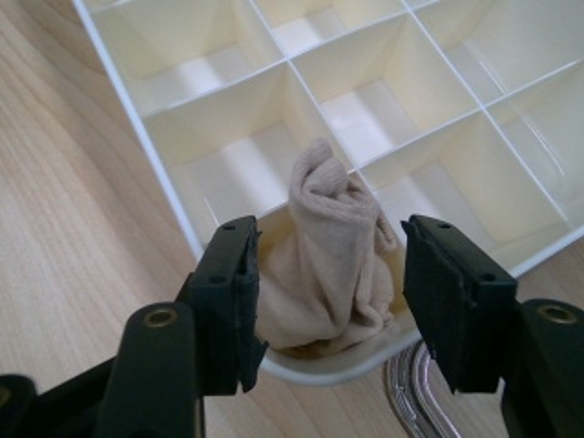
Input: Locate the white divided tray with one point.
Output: [497, 137]
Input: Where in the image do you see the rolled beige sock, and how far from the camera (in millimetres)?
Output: [327, 250], 128 mm
